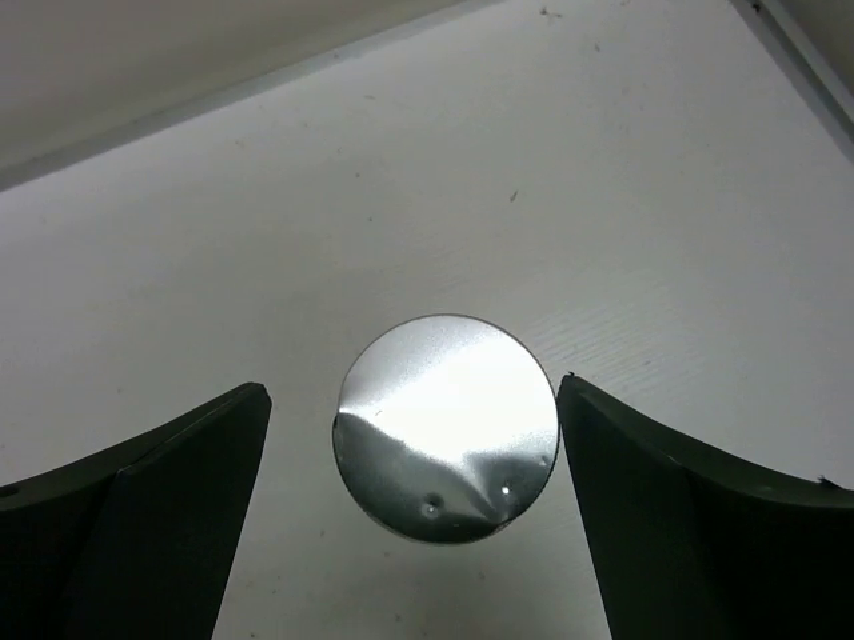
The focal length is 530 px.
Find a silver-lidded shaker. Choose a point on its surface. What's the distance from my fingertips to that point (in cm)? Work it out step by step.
Where the fingertips would meet: pixel (411, 392), depth: about 14.9 cm
Silver-lidded shaker: pixel (447, 427), depth: about 12.9 cm
Forward = object depth - fingertip depth = 12.9 - 14.9 = -2.0 cm
Right of the fingertips: about 0.9 cm
Down from the fingertips: about 0.6 cm
Straight-line distance = sqrt(forward^2 + right^2 + down^2) = sqrt((-2.0)^2 + 0.9^2 + 0.6^2) = 2.3 cm
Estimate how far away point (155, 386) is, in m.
0.295
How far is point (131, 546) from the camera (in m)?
0.082
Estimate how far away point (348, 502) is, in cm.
27.0
